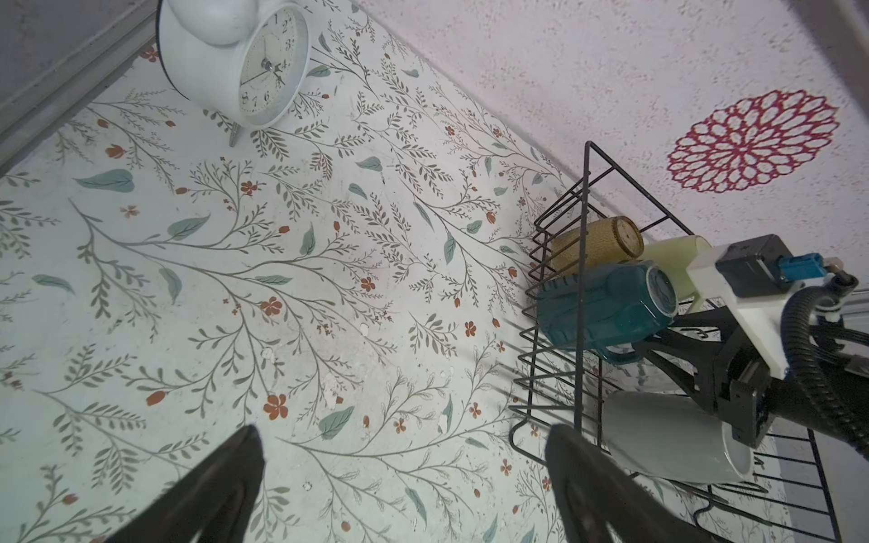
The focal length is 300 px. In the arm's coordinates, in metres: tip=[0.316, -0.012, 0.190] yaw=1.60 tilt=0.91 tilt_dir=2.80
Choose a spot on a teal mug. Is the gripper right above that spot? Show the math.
Teal mug: pixel (629, 295)
Spot straight below the gripper: (321, 409)
Error right in the image ~ 0.243 m
Error up in the image ~ 0.088 m
Image right, in the arm's axes = (cos(yaw), sin(yaw)) = (cos(1.60), sin(1.60)) = (-0.029, 1.000)
Image up, in the arm's axes = (-sin(yaw), cos(yaw)) = (-1.000, -0.029)
Move = error right * image right + error up * image up = 0.243 * (-0.029, 1.000) + 0.088 * (-1.000, -0.029) = (-0.095, 0.240) m
New position = tip + move = (0.316, -0.012) + (-0.095, 0.240) = (0.221, 0.228) m
Distance to move = sqrt((-0.095)**2 + 0.240**2) = 0.258 m
Lined up (within 0.02 m)? 0.258 >= 0.02, so no
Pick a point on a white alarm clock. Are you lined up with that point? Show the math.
White alarm clock: pixel (233, 48)
Spot straight below the gripper: (321, 409)
Error right in the image ~ -0.094 m
Error up in the image ~ 0.213 m
Image right, in the arm's axes = (cos(yaw), sin(yaw)) = (cos(1.60), sin(1.60)) = (-0.029, 1.000)
Image up, in the arm's axes = (-sin(yaw), cos(yaw)) = (-1.000, -0.029)
Move = error right * image right + error up * image up = -0.094 * (-0.029, 1.000) + 0.213 * (-1.000, -0.029) = (-0.210, -0.100) m
New position = tip + move = (0.316, -0.012) + (-0.210, -0.100) = (0.106, -0.112) m
Distance to move = sqrt((-0.210)**2 + (-0.100)**2) = 0.233 m
Lined up (within 0.02 m)? 0.233 >= 0.02, so no
